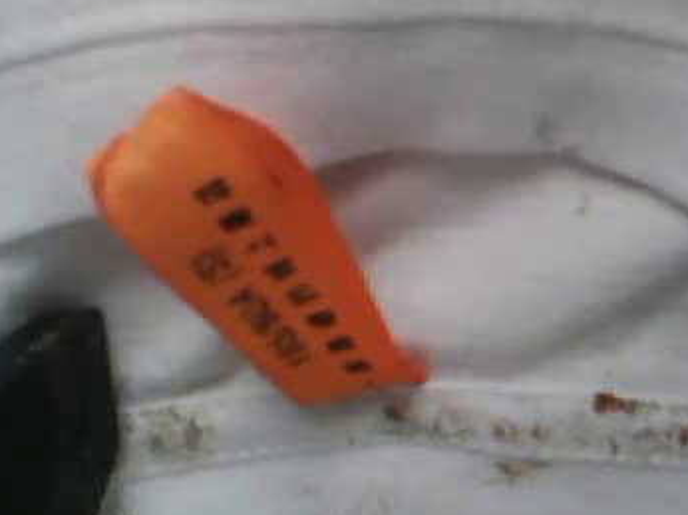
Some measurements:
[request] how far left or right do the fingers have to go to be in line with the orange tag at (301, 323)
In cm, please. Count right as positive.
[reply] -2.2
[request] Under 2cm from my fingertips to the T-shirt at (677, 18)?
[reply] No
